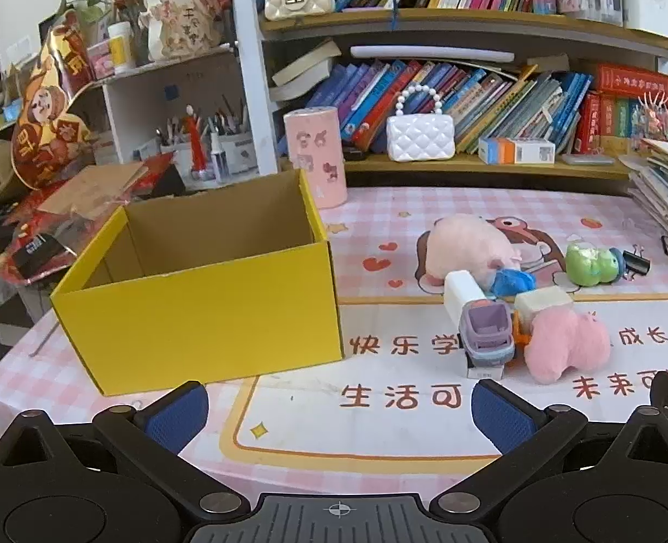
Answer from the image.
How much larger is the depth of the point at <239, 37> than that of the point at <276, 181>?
About 16.2 cm

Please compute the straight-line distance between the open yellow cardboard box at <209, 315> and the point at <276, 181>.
About 22.4 cm

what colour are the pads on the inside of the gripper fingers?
dark blue

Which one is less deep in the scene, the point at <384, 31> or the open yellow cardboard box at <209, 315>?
The open yellow cardboard box at <209, 315>

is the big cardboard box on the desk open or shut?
open

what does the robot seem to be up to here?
probably putting toys in a box

